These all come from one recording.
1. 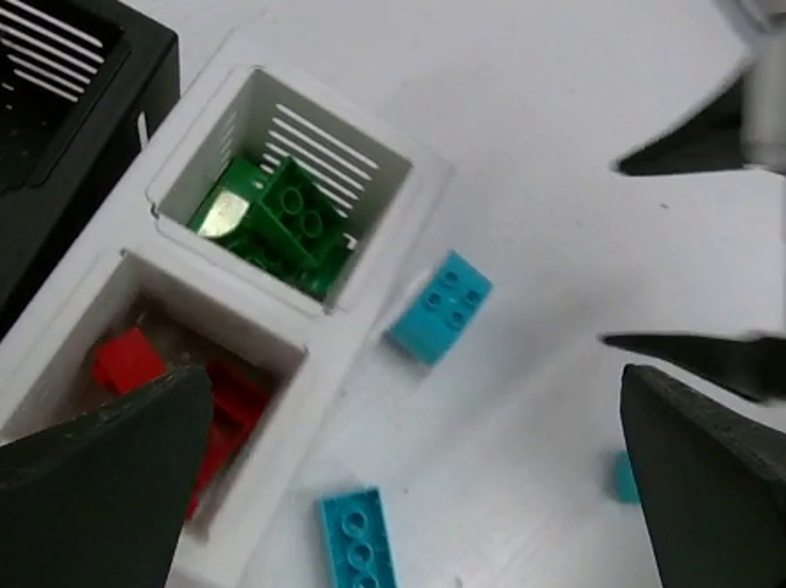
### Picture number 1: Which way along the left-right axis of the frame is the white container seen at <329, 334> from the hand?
left

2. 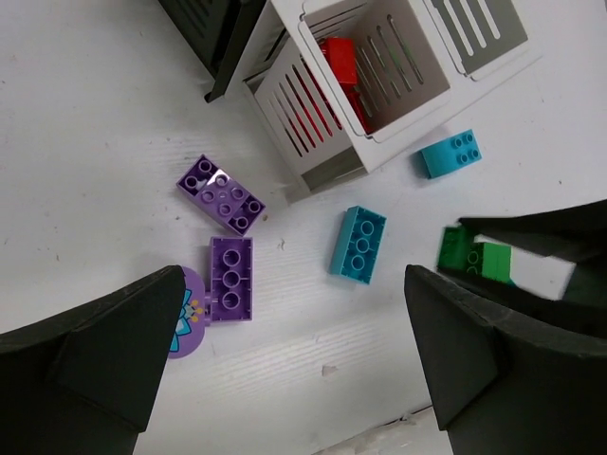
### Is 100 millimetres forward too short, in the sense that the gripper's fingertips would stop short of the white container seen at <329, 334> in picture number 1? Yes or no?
no

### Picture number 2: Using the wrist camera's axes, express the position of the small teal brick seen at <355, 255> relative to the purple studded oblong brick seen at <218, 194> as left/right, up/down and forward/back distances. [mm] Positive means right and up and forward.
(+109, -49, +42)

